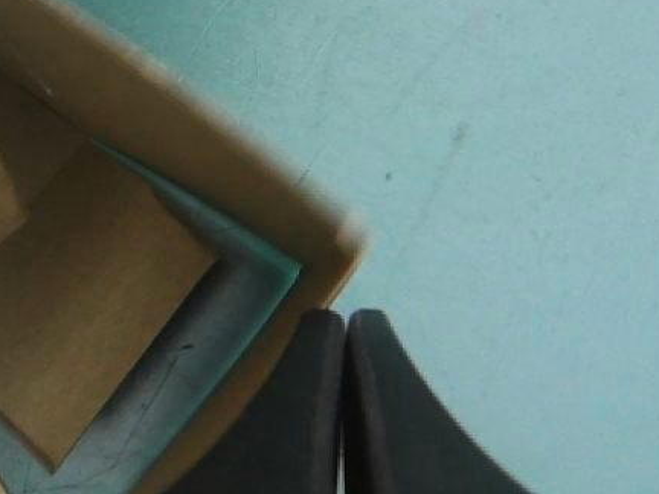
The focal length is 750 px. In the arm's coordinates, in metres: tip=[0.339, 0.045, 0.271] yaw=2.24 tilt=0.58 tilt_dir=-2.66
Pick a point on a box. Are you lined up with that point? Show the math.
Box: at (12, 246)
Going straight down, the gripper lands at: (277, 339)
Offset right in the picture ≈ -0.103 m
Offset up in the picture ≈ 0.033 m
Picture right, in the arm's axes = (cos(yaw), sin(yaw)) = (cos(2.24), sin(2.24)) = (-0.620, 0.784)
Picture up, in the arm's axes = (-sin(yaw), cos(yaw)) = (-0.784, -0.620)
Move = offset right × picture right + offset up × picture up = -0.103 × (-0.620, 0.784) + 0.033 × (-0.784, -0.620) = (0.038, -0.101) m
New position = tip + move = (0.339, 0.045) + (0.038, -0.101) = (0.377, -0.056) m
Length of the move = √(0.038² + (-0.101)²) = 0.108 m
Lined up (within 0.02 m)? 0.108 ≥ 0.02, so no
